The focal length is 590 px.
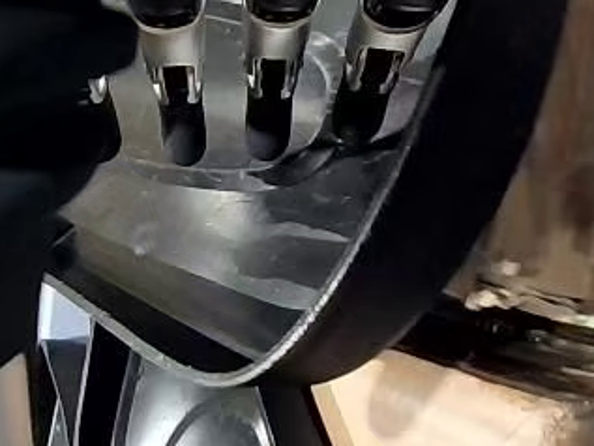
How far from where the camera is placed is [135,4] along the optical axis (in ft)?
0.361

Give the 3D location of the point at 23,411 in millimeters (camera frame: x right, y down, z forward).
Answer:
(-33, 23, 68)

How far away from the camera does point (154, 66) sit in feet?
0.465

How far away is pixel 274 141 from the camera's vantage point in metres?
0.171

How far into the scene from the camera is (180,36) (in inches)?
5.11

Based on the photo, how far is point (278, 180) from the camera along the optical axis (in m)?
0.182

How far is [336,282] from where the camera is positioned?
99 millimetres

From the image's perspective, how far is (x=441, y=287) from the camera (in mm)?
114

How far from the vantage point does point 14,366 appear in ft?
0.211

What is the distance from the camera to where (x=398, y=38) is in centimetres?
11.2

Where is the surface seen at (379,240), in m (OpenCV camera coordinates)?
(0.013, 0.003, 0.097)

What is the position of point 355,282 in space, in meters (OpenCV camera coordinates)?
(0.009, 0.010, 0.099)
